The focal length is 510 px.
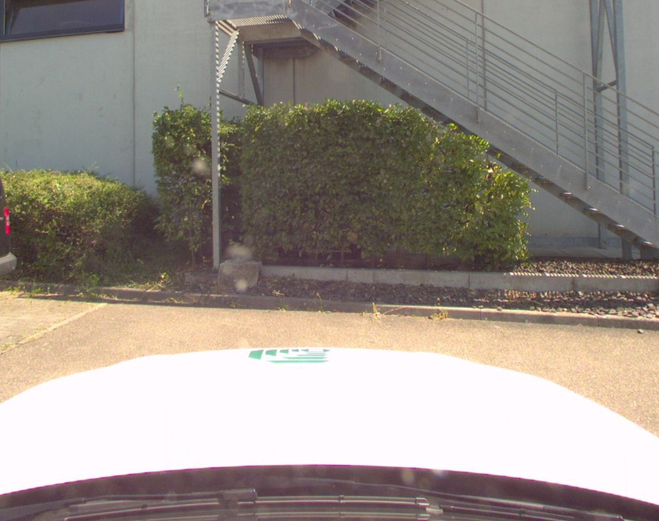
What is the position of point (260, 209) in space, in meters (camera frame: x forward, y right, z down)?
(5.92, -0.83, -0.59)

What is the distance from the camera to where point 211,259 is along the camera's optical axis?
6.67 m

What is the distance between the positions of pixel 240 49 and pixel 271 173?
2166 millimetres

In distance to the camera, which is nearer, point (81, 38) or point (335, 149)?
point (335, 149)

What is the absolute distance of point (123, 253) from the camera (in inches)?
258

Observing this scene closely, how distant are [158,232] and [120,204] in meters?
1.05

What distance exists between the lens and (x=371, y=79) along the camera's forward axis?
6.47m

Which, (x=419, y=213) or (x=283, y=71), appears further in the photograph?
(x=283, y=71)

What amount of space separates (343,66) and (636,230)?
4474 mm

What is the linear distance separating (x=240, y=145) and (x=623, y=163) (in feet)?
15.9

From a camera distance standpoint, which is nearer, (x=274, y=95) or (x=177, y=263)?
(x=177, y=263)

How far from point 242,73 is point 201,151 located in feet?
4.58

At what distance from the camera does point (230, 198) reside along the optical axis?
6822 mm

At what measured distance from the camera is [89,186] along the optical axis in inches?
253

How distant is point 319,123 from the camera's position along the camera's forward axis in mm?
5652

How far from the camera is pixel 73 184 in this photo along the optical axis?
20.9 feet

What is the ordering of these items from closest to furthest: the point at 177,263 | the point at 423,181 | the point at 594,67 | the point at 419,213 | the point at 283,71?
1. the point at 423,181
2. the point at 419,213
3. the point at 177,263
4. the point at 594,67
5. the point at 283,71

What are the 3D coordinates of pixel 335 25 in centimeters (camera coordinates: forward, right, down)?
(547, 6, -264)

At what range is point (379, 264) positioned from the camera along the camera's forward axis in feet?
20.4

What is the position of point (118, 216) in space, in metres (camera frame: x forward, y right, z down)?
(6.30, -2.72, -0.54)

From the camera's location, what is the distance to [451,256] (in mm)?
6590

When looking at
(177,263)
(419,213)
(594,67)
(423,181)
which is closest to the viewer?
(423,181)

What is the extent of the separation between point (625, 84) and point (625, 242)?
233 cm
